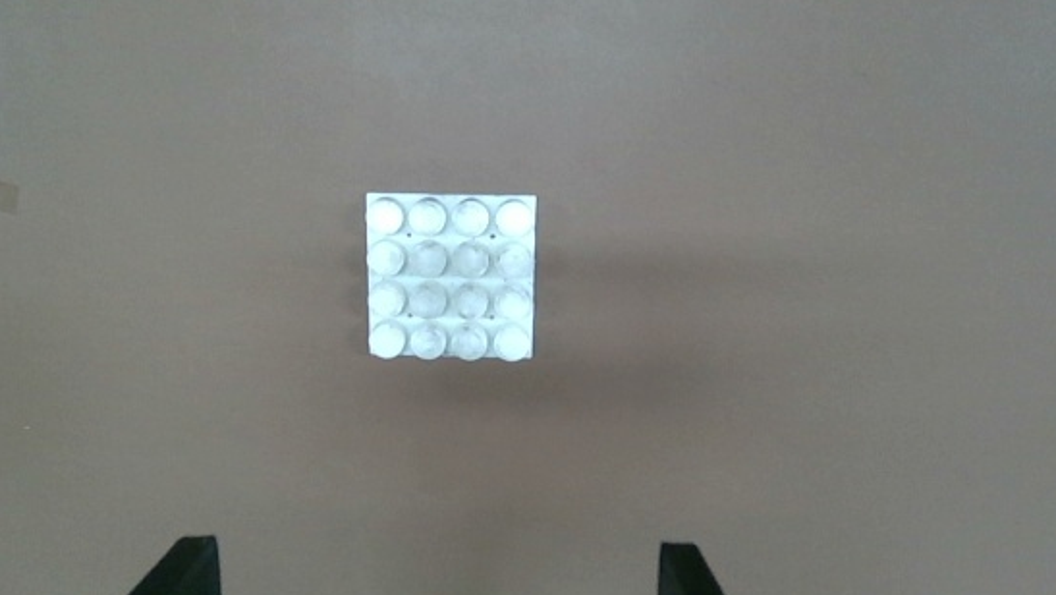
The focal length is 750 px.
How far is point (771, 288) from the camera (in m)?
0.578
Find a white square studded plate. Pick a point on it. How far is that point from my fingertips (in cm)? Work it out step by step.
Where the fingertips would meet: at (446, 557), depth ≈ 16.4 cm
White square studded plate: at (448, 257), depth ≈ 56.0 cm
Forward = object depth − fingertip depth = 56.0 − 16.4 = 39.6 cm
Right of the fingertips ≈ -2.4 cm
Down from the fingertips ≈ -8.0 cm
Total distance = √(forward² + right² + down²) = √(39.6² + (-2.4)² + (-8.0)²) = 40.5 cm
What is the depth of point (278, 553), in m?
0.644
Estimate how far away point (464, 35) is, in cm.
54.5
